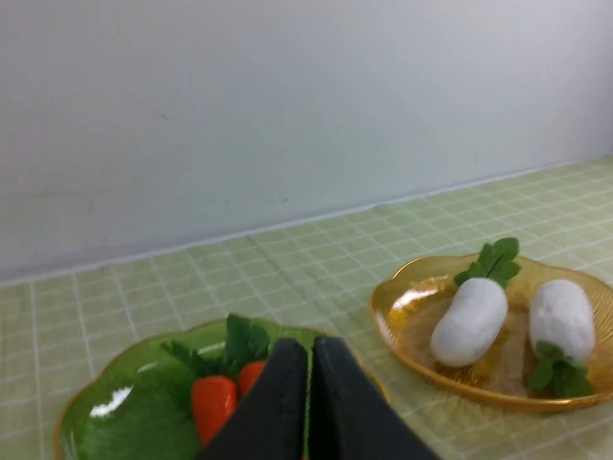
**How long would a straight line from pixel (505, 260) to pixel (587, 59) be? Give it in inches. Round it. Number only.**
22

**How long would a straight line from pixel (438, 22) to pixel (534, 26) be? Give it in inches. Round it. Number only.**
7

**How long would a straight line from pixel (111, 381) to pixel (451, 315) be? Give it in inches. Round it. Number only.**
12

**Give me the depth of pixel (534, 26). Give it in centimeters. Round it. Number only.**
92

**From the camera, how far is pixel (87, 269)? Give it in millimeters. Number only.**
735

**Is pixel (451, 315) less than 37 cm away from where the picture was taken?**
No.

